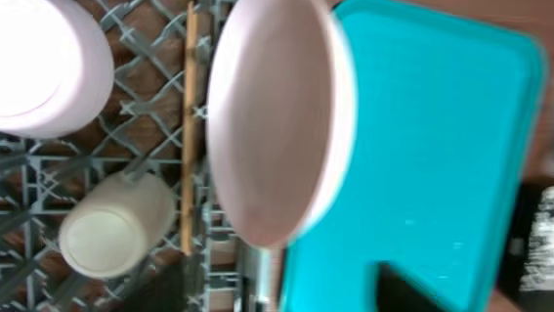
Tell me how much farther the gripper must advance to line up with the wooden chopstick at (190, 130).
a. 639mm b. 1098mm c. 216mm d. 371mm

c.

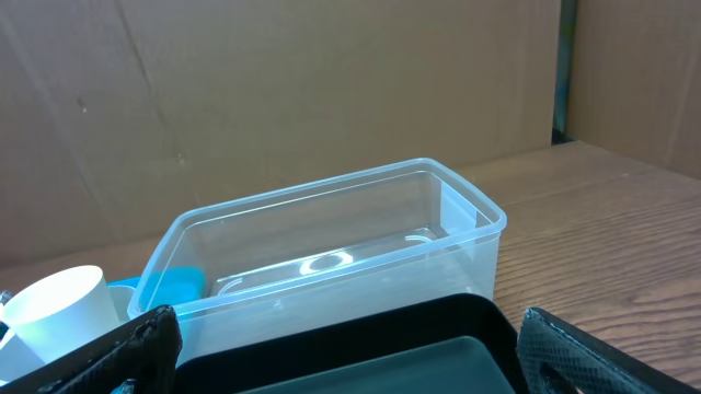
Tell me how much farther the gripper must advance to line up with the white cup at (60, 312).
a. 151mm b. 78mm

a.

